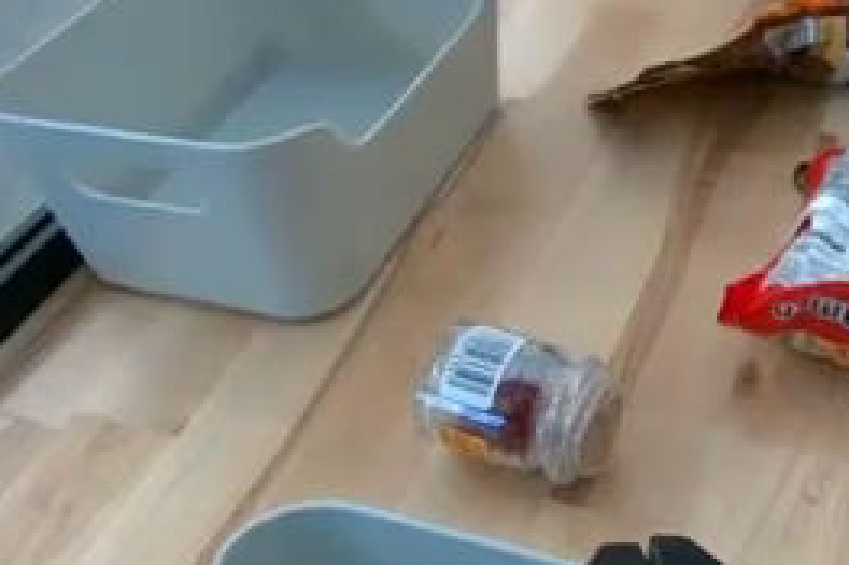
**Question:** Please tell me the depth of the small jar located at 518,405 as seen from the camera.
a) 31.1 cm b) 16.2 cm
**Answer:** a

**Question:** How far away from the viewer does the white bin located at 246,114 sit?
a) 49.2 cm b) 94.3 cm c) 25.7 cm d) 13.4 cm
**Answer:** a

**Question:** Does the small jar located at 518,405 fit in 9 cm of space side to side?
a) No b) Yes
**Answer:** b

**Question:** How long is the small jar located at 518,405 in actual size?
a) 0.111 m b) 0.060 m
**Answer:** b

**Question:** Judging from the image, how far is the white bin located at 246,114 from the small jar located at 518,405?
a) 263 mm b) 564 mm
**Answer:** a

